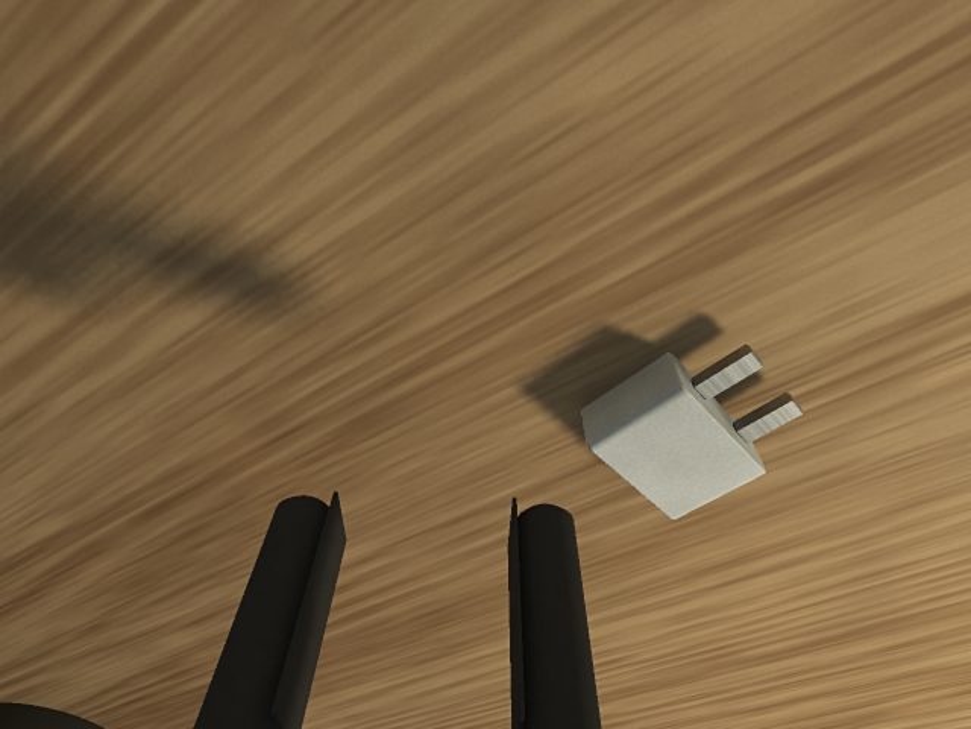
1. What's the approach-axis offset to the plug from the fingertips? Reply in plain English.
Depth-wise, along the approach, the plug lies in front of the fingers by 35mm.
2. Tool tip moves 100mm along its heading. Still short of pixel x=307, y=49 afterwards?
No.
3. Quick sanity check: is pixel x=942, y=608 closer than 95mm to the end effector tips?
No.
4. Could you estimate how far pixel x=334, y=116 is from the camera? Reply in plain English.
The distance from the camera to pixel x=334, y=116 is 127mm.
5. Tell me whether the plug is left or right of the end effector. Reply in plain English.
Relative to my fingers, the plug is on my right.
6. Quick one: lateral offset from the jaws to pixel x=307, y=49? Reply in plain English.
The lateral move that lines the hand up with pixel x=307, y=49 is 25mm to the left.
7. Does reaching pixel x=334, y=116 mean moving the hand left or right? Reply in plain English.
To line up with pixel x=334, y=116, the gripper must shift left.
